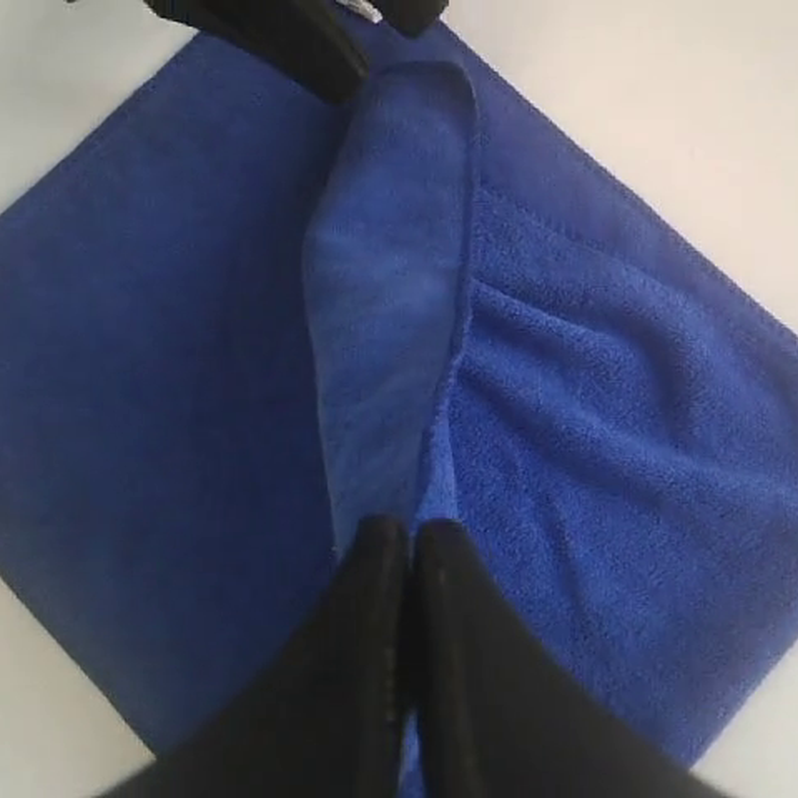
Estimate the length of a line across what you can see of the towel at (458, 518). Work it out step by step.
Actual size ≈ 34.3 cm
Opposite edges: (46, 176), (717, 734)
Size in the image = √((717 − 46)² + (734 − 176)²) = 873 px
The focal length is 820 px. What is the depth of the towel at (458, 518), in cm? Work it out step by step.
Depth = focal length × actual size / size in the image = 820 × 34.3 / 873 = 32.2 cm
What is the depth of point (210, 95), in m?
0.351
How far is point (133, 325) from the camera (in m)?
0.336
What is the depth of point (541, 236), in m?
0.324
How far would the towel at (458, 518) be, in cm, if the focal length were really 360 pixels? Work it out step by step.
Depth = focal length × actual size / size in the image = 360 × 34.3 / 873 = 14.1 cm
